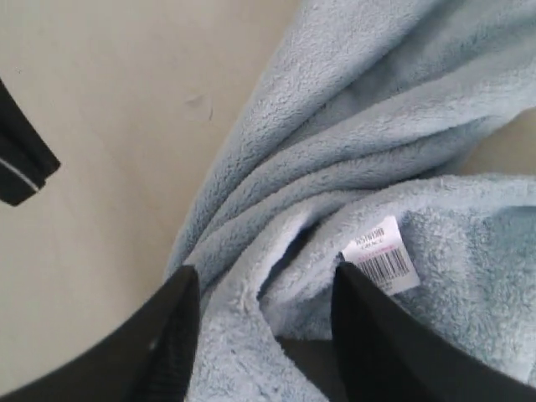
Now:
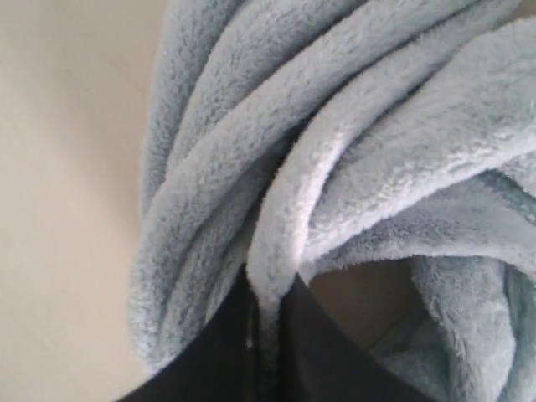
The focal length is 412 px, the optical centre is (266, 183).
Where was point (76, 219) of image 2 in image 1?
[77, 319]
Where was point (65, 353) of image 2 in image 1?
out of view
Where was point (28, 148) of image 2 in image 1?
[53, 254]
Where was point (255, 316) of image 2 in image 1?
on the gripper
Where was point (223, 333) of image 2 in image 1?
on the gripper
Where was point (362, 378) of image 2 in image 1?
on the gripper
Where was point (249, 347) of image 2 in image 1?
on the gripper
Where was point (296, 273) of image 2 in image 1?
moved
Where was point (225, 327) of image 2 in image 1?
on the gripper
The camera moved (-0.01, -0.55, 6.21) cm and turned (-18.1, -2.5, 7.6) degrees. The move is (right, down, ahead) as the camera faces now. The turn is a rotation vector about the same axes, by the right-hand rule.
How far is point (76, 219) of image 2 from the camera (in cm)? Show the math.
Match in image 1: (77, 319)
Lens distortion: small
Corrected for the turn = (77, 319) rotated by (18.1, 2.5, -7.6) degrees = (118, 204)
Shift in x = 118 - 76 = 42 px
Pixels from centre = 118 - 266 = -148 px
Depth = (focal length * move right - pixels from centre * move ahead) / shift = (412 * (-0.01) - (-148) * 6.21) / 42 = (-4.12 - (-919.08)) / 42 = 914.96 / 42 = 21.8 cm
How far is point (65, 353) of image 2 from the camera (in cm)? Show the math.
Match in image 1: out of view, so can't triangulate
Depth by eye ~ 23.6 cm
